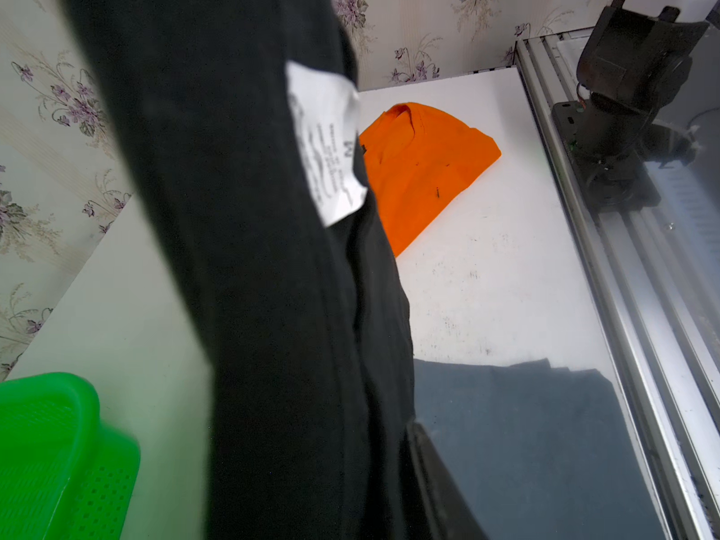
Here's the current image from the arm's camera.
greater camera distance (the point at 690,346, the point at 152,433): point at 152,433
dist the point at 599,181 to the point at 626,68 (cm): 11.5
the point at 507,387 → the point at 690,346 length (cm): 16.9
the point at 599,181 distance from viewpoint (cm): 35.9
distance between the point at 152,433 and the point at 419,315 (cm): 30.1
